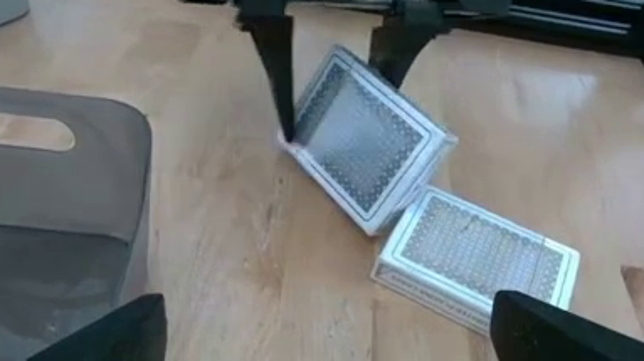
1. Please report the distance between the lens and the surface at [624, 32].
Approx. 49.7 cm.
2. Which of the surface at [320, 242] and the surface at [74, 153] is the camera farther from?
The surface at [320, 242].
3. Which one is closer to the lens, the surface at [73, 261] or the tilted card box at [358, 158], in this image?
The surface at [73, 261].
4. What's the distance to the surface at [495, 311] from the camera position?
Approx. 10.9 cm.
5. does the surface at [427, 333] sit closer to the lens than the surface at [64, 74] does
(Y/N)
Y.
